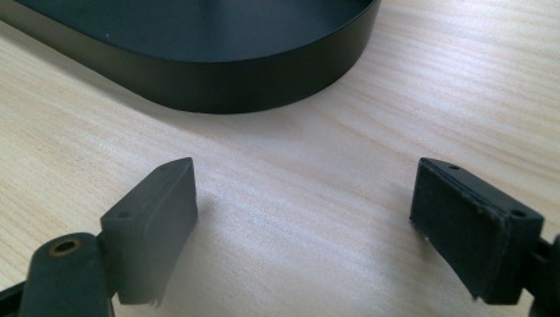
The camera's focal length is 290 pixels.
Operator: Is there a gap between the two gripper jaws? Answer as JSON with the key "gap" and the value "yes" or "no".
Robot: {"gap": "yes"}
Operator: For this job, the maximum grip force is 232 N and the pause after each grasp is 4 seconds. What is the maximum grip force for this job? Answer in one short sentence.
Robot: The maximum grip force is 232 N.
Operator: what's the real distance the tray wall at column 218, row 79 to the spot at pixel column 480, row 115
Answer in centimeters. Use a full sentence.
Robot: The vector from the tray wall at column 218, row 79 to the spot at pixel column 480, row 115 has a length of 10.8 centimeters.
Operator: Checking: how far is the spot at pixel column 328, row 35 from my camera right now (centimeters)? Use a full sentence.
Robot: From the lens, the spot at pixel column 328, row 35 is about 10.4 centimeters away.
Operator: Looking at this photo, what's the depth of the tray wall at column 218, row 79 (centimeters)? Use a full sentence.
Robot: The distance between the lens and the tray wall at column 218, row 79 is 10.6 centimeters.
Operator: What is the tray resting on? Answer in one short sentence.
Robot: The tray is resting on a light wooden surface.
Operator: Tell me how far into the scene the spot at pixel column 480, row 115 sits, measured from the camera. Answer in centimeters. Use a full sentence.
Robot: The z-distance from the camera to the spot at pixel column 480, row 115 is 12.0 centimeters.
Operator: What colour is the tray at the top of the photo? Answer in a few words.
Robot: Black
